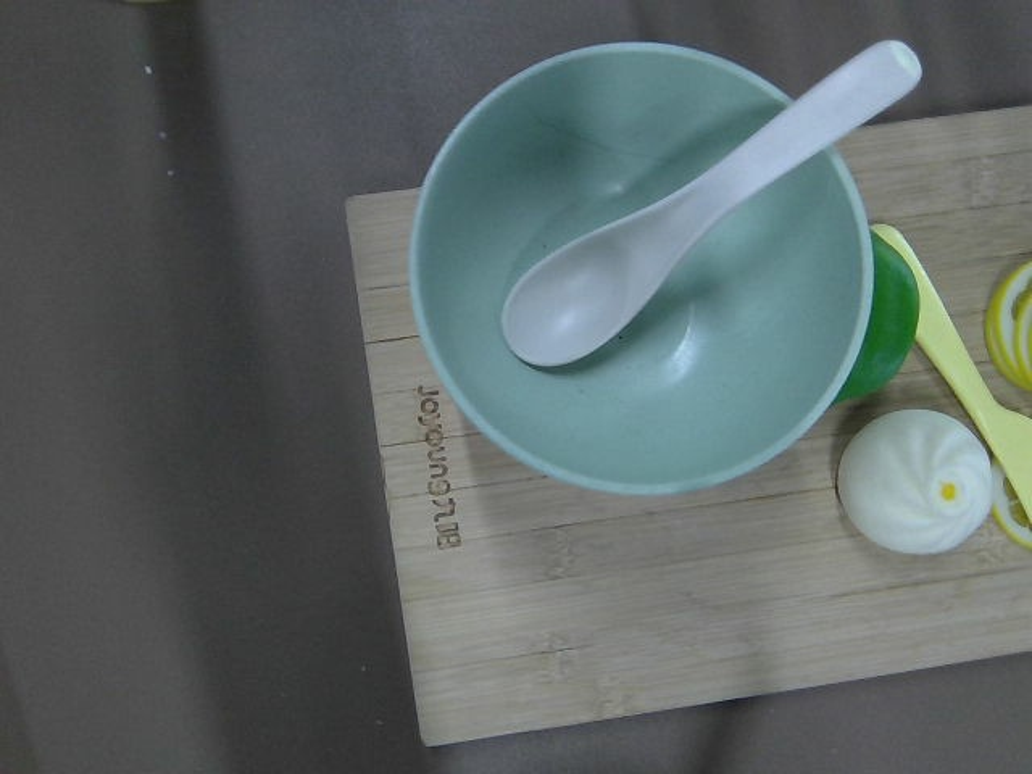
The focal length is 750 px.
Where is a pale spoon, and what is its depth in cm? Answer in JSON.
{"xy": [678, 216], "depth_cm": 23.7}
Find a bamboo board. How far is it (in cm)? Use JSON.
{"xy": [534, 615], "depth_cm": 32.2}
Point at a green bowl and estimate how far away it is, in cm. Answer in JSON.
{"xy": [484, 210], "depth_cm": 24.6}
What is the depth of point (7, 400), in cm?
32.7
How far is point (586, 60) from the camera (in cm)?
22.4
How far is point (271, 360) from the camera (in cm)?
32.9
